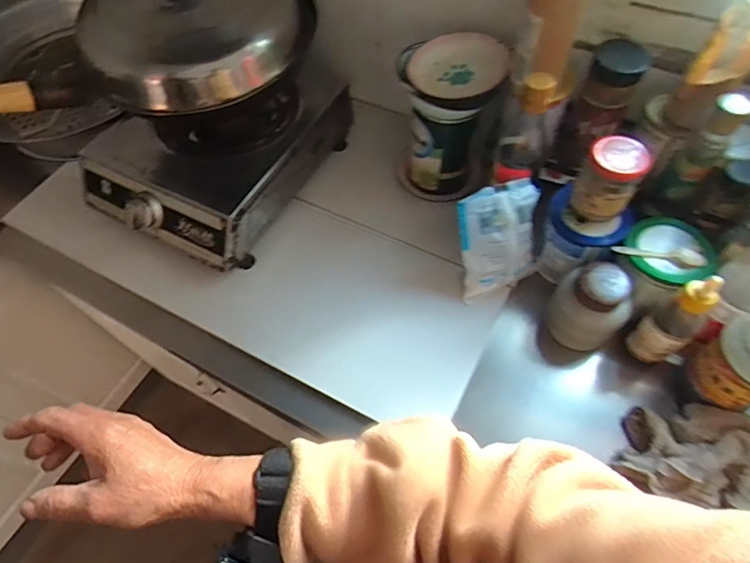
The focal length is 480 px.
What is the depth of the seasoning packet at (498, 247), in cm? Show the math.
Edges: (496, 185), (496, 290)
True size ~ 14.3 cm
Size in the image = 290 - 185 = 105 px
Distance = focal length * true size / size in the image = 480 * 14.3 / 105 = 65.4 cm
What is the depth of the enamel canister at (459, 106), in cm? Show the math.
Edges: (450, 33), (450, 200)
True size ~ 25.8 cm
Size in the image = 200 - 33 = 167 px
Distance = focal length * true size / size in the image = 480 * 25.8 / 167 = 74.2 cm
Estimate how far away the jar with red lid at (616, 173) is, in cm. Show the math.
Edges: (631, 138), (588, 221)
True size ~ 11.8 cm
Size in the image = sqrt((631 - 588)**2 + (221 - 138)**2) = 93 px
Distance = focal length * true size / size in the image = 480 * 11.8 / 93 = 60.9 cm
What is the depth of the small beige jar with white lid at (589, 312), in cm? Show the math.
Edges: (588, 263), (588, 351)
True size ~ 11.6 cm
Size in the image = 351 - 263 = 88 px
Distance = focal length * true size / size in the image = 480 * 11.6 / 88 = 63.3 cm
